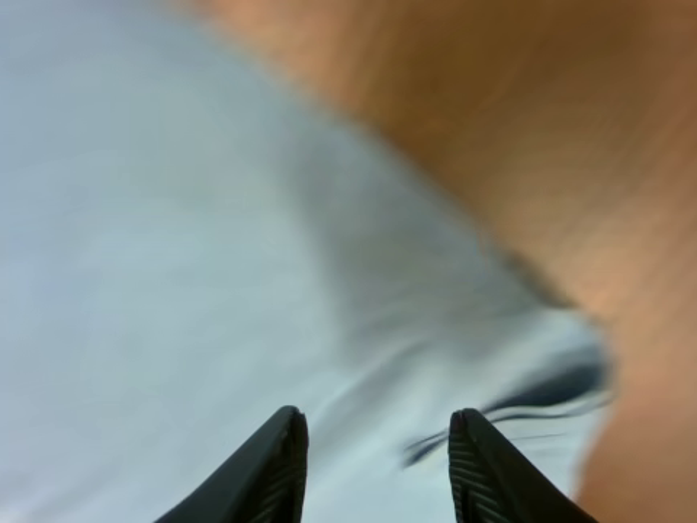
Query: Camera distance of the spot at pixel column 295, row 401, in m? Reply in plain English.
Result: Along the camera's viewing axis, the spot at pixel column 295, row 401 is 0.187 m out.
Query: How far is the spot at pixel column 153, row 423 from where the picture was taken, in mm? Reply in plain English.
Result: The distance from the camera to the spot at pixel column 153, row 423 is 194 mm.
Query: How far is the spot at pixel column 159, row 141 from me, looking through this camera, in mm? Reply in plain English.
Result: The depth of the spot at pixel column 159, row 141 is 147 mm.
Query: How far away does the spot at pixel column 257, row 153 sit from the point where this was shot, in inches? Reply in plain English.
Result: From where the picture was taken, the spot at pixel column 257, row 153 is about 5.8 in away.
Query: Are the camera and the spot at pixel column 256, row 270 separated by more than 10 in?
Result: No.
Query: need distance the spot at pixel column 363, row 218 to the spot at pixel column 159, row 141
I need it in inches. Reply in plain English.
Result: The spot at pixel column 363, row 218 and the spot at pixel column 159, row 141 are 2.6 in apart.
